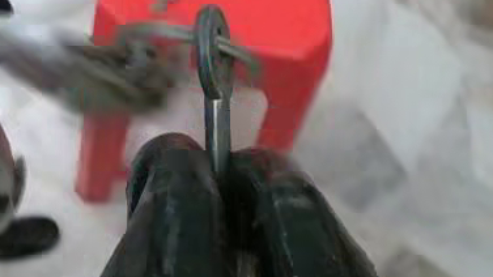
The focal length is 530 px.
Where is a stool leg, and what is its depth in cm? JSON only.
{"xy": [102, 133], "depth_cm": 70.1}
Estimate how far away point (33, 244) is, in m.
0.819
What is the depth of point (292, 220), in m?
0.066
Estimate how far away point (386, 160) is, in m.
0.996
